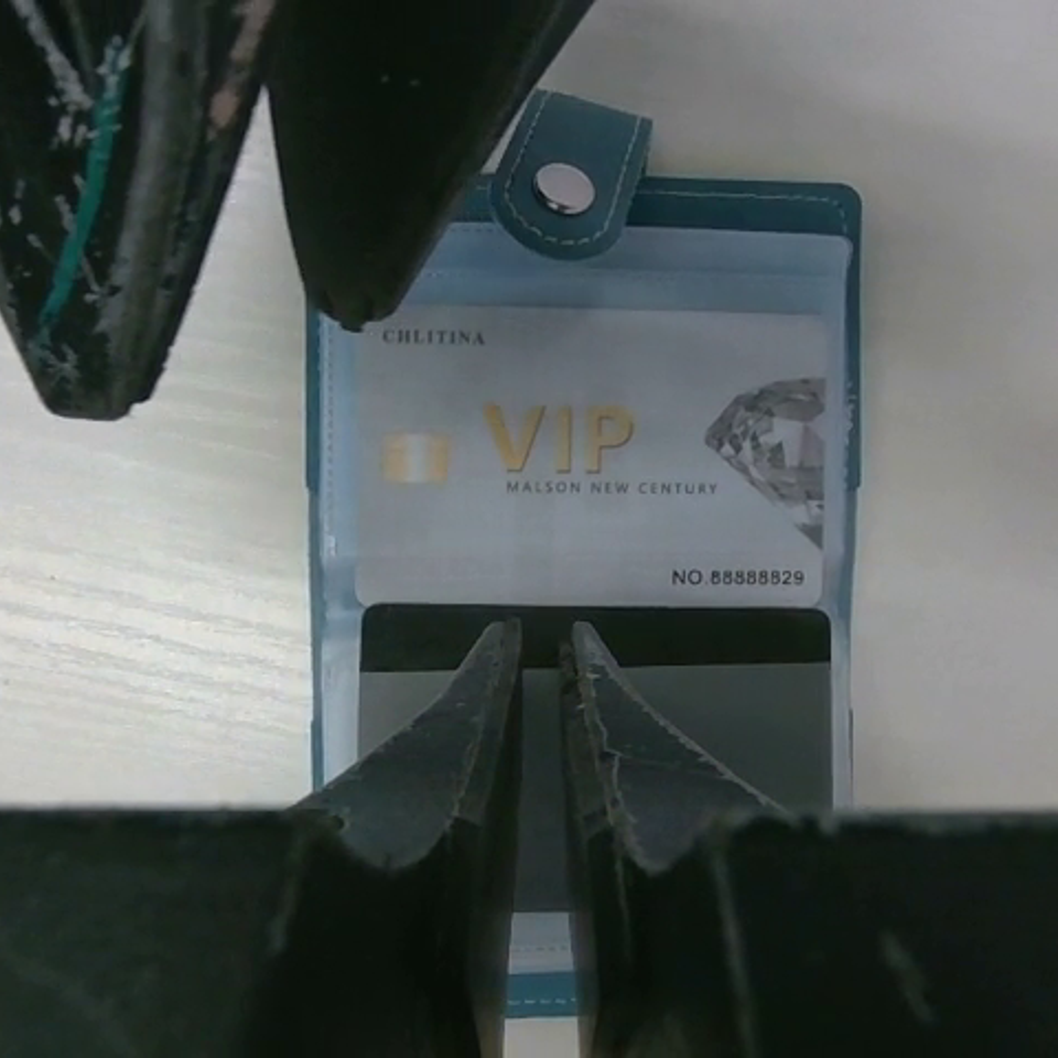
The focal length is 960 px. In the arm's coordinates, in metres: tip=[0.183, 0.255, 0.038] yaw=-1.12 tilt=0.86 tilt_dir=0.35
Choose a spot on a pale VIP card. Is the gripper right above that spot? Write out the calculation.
Pale VIP card: pixel (589, 452)
Where the gripper would land: (526, 623)
Gap right in the image ≈ 0.011 m
Gap up in the image ≈ 0.030 m
Image right, in the arm's axes = (cos(yaw), sin(yaw)) = (cos(-1.12), sin(-1.12)) = (0.436, -0.900)
Image up, in the arm's axes = (-sin(yaw), cos(yaw)) = (0.900, 0.436)
Move = gap right × image right + gap up × image up = 0.011 × (0.436, -0.900) + 0.030 × (0.900, 0.436) = (0.032, 0.003) m
Goal = tip + move = (0.183, 0.255) + (0.032, 0.003) = (0.215, 0.258) m
Length of the move = √(0.032² + 0.003²) = 0.032 m
Lined up (within 0.02 m)? 0.032 ≥ 0.02, so no
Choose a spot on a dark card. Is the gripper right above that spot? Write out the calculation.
Dark card: pixel (721, 706)
Where the gripper would land: (526, 623)
Gap right in the image ≈ 0.035 m
Gap up in the image ≈ -0.016 m
Image right, in the arm's axes = (cos(yaw), sin(yaw)) = (cos(-1.12), sin(-1.12)) = (0.436, -0.900)
Image up, in the arm's axes = (-sin(yaw), cos(yaw)) = (0.900, 0.436)
Move = gap right × image right + gap up × image up = 0.035 × (0.436, -0.900) + (-0.016) × (0.900, 0.436) = (0.001, -0.038) m
Goal = tip + move = (0.183, 0.255) + (0.001, -0.038) = (0.184, 0.217) m
Length of the move = √(0.001² + (-0.038)²) = 0.038 m
Lined up (within 0.02 m)? 0.038 ≥ 0.02, so no
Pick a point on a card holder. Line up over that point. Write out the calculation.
Card holder: pixel (721, 203)
Where the gripper would land: (526, 623)
Gap right in the image ≈ 0.037 m
Gap up in the image ≈ 0.077 m
Image right, in the arm's axes = (cos(yaw), sin(yaw)) = (cos(-1.12), sin(-1.12)) = (0.436, -0.900)
Image up, in the arm's axes = (-sin(yaw), cos(yaw)) = (0.900, 0.436)
Move = gap right × image right + gap up × image up = 0.037 × (0.436, -0.900) + 0.077 × (0.900, 0.436) = (0.085, 0.000) m
Goal = tip + move = (0.183, 0.255) + (0.085, 0.000) = (0.268, 0.255) m
Length of the move = √(0.085² + 0.000²) = 0.085 m
Lined up before moving (within 0.02 m)? 0.085 ≥ 0.02, so no
